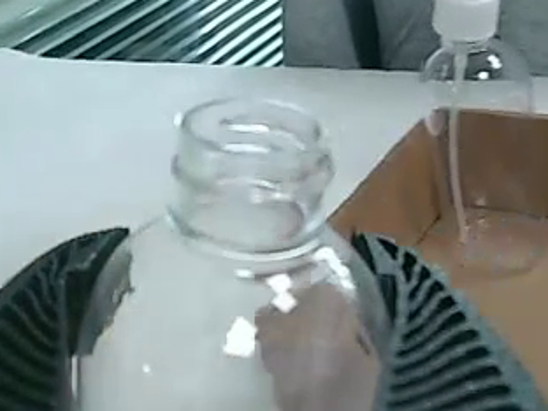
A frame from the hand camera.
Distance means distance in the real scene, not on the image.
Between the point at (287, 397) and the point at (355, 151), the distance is 340 millimeters.
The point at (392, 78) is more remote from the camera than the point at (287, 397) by 400 millimeters.
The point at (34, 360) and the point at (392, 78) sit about 431 millimeters from each other.
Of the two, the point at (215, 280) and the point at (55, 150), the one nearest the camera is the point at (215, 280).
